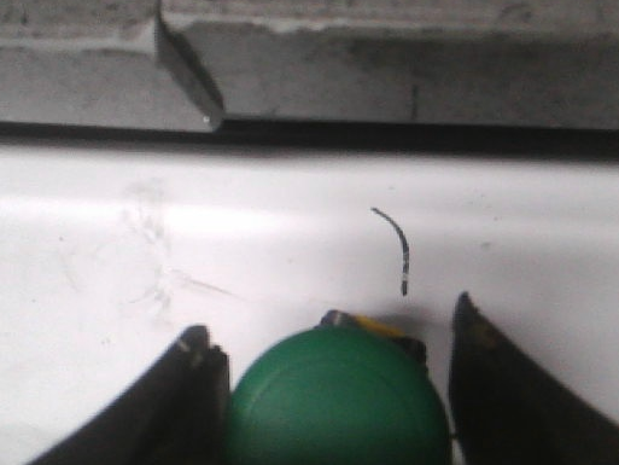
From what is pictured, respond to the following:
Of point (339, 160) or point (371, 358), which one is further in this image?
point (339, 160)

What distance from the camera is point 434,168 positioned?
0.177m

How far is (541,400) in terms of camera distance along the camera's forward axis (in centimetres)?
8.3

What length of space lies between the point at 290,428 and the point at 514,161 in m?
0.115

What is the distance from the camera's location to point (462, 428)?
0.358 feet

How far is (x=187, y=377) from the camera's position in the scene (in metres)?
0.093

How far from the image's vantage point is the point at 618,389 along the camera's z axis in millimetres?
162

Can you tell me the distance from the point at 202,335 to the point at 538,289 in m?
0.104

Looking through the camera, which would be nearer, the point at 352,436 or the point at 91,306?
the point at 352,436

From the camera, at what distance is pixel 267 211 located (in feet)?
0.589

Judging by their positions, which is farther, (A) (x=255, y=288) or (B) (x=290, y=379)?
(A) (x=255, y=288)

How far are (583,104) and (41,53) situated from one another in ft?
0.304

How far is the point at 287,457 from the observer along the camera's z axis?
0.311 feet

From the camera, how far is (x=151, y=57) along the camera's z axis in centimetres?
9.2

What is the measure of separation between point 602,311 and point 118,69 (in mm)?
140

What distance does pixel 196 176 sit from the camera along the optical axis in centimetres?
18.4

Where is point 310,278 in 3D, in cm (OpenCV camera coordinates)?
(0.0, 1.3, 17.5)

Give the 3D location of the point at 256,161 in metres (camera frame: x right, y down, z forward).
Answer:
(-0.016, -0.022, 0.183)

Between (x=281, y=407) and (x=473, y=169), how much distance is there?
0.106 meters

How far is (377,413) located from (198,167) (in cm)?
11.2

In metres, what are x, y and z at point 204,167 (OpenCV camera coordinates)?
(-0.033, -0.020, 0.184)
